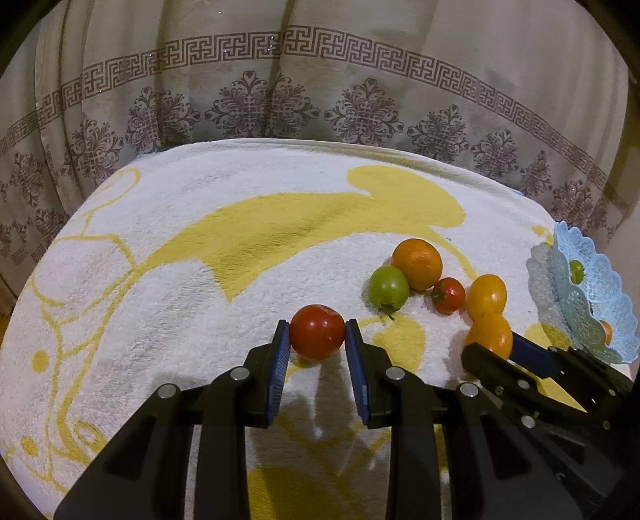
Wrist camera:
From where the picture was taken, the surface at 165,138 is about 34.1 cm away.
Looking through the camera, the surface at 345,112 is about 34.8 cm away.
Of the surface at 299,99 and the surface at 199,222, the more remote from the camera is the surface at 299,99.
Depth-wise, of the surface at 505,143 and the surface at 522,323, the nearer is the surface at 522,323.
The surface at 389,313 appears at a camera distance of 16.0 cm.
